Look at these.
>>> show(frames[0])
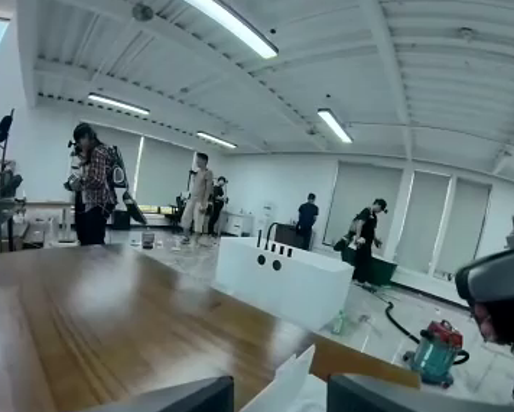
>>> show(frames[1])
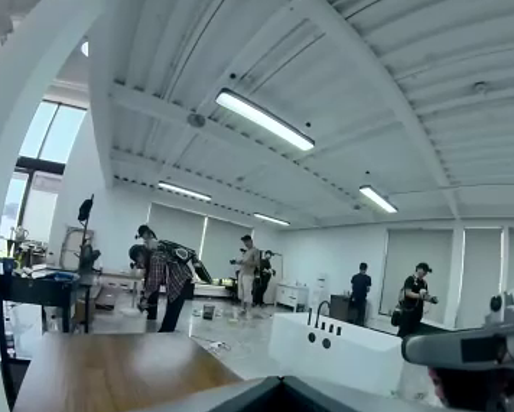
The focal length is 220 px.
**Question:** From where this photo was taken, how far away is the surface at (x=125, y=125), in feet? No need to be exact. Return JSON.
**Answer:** {"answer_ft": 11}

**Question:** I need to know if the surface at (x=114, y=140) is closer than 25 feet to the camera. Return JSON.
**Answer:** {"answer": true}

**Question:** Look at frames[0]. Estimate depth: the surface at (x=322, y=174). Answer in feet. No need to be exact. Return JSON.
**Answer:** {"answer_ft": 17}

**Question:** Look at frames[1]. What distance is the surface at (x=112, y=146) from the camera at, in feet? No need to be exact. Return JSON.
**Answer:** {"answer_ft": 12}

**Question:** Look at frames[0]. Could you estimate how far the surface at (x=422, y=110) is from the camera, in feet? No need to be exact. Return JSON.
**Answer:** {"answer_ft": 9}

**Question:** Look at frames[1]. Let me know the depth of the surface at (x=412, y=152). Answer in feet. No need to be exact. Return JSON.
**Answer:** {"answer_ft": 9}

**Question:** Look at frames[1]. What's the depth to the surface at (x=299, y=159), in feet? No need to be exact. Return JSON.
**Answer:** {"answer_ft": 11}

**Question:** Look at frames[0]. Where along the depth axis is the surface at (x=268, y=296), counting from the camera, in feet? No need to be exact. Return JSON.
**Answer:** {"answer_ft": 7}

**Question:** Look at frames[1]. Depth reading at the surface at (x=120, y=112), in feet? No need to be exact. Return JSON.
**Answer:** {"answer_ft": 10}

